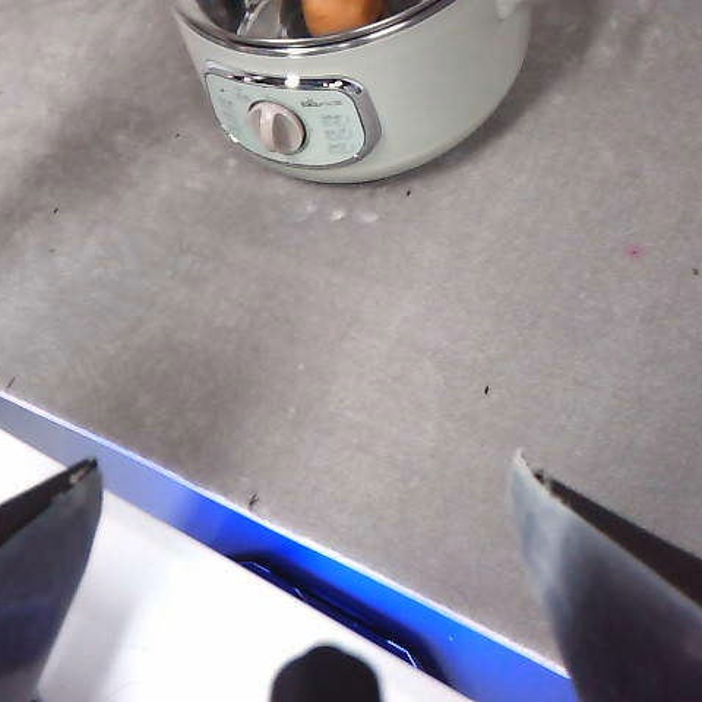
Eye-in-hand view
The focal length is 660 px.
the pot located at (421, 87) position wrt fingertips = Right 64 mm; up 75 mm; forward 317 mm
